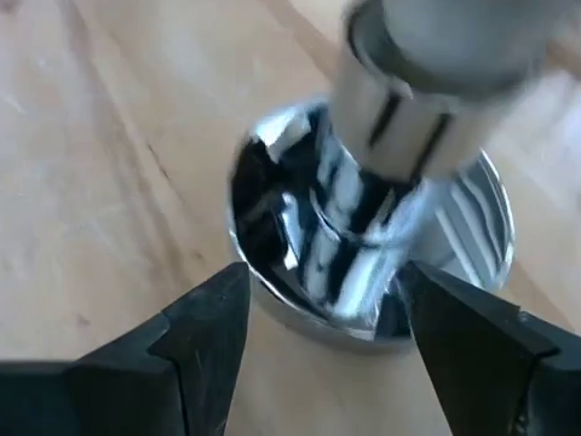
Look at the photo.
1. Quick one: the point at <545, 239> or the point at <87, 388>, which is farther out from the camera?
the point at <545, 239>
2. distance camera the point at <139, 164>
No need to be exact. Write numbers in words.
sixteen centimetres
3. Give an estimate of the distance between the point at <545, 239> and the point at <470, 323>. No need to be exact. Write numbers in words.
ten centimetres
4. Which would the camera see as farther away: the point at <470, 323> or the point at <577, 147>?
the point at <577, 147>
